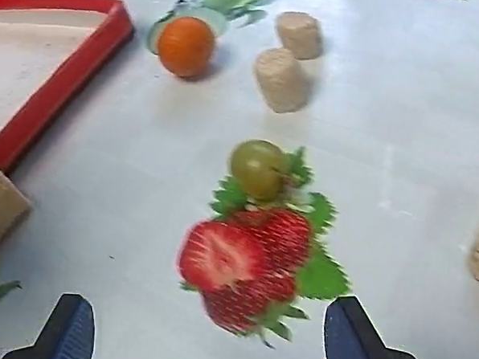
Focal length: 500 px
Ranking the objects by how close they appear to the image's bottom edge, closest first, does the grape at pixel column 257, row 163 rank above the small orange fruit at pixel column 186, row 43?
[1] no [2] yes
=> 2
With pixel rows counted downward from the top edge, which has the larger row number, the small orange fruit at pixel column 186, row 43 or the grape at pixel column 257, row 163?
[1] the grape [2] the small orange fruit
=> 1
